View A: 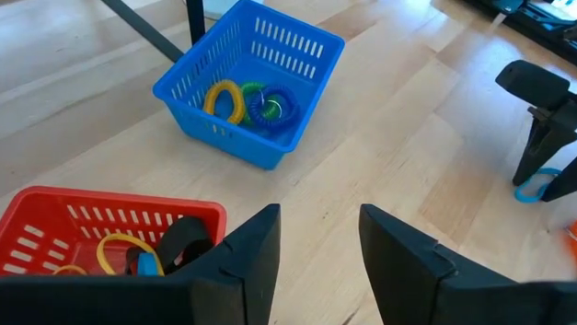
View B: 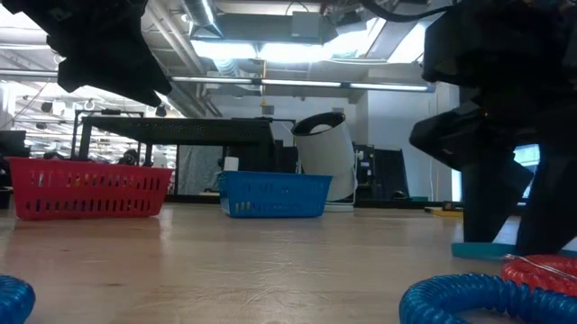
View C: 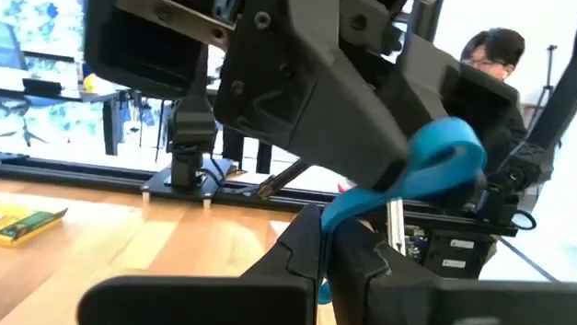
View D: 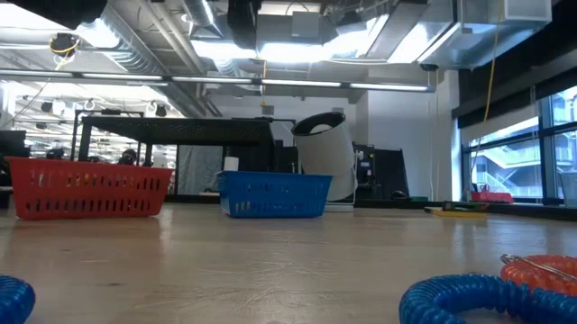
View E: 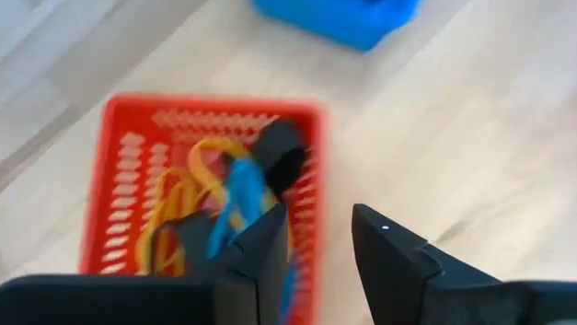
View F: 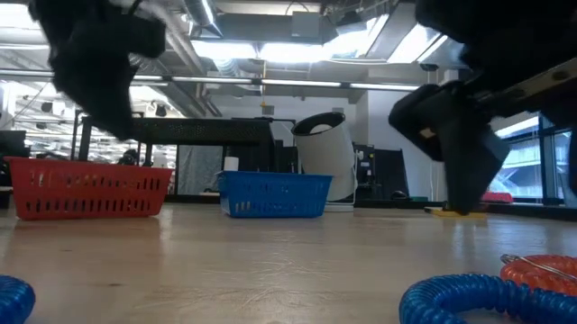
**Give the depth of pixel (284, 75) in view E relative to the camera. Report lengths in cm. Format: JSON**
{"estimate_cm": 21.3}

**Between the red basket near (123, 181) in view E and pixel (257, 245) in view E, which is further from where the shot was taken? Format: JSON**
{"estimate": "red basket near (123, 181) in view E"}

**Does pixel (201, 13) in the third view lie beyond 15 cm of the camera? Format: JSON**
{"estimate": false}

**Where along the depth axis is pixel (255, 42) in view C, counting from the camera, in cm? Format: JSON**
{"estimate_cm": 10.5}

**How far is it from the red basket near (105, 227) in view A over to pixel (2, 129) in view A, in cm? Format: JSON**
{"estimate_cm": 13.9}

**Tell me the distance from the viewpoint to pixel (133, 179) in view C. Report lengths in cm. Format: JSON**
{"estimate_cm": 57.8}

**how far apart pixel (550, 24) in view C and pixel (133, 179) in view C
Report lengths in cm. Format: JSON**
{"estimate_cm": 337.4}

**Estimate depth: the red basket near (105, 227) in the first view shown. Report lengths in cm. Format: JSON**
{"estimate_cm": 19.4}

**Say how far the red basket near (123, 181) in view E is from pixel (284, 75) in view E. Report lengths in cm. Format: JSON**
{"estimate_cm": 12.3}

